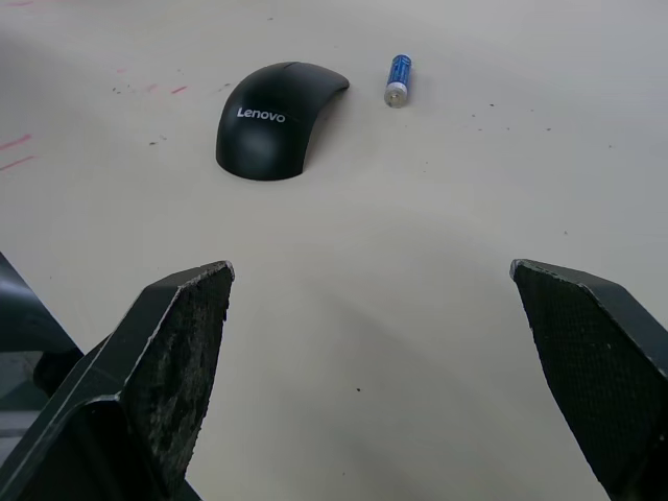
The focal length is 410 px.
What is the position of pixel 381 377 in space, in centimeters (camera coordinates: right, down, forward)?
(1.6, 4.4, 13.9)

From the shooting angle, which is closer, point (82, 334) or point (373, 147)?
point (82, 334)

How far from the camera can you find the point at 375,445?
4.80 inches

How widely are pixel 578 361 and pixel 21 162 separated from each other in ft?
0.889

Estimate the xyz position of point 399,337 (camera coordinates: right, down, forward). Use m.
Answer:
(0.023, 0.032, 0.149)

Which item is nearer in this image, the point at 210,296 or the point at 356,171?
the point at 210,296

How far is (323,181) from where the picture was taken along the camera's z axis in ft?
0.704

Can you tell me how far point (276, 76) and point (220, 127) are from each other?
0.043m

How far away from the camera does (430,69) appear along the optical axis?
0.285 metres

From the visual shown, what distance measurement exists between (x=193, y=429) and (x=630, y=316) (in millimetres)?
78

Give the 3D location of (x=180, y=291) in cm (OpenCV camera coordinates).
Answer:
(-2.7, 0.8, 7.1)

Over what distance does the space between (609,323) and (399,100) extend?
209 millimetres

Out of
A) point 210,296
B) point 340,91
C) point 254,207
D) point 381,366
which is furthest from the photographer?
point 340,91

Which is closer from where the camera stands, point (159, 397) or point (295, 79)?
point (159, 397)

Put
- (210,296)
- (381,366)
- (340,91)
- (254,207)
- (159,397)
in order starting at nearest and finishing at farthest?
1. (159,397)
2. (210,296)
3. (381,366)
4. (254,207)
5. (340,91)

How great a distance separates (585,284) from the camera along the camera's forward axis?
0.250ft

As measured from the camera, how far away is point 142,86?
0.272 m

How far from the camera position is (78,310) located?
163mm

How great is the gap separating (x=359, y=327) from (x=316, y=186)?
87 mm

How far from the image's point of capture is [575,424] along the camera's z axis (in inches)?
3.00

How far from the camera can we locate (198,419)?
0.252 ft

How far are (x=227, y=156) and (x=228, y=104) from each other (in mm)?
29

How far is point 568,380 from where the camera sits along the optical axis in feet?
0.258
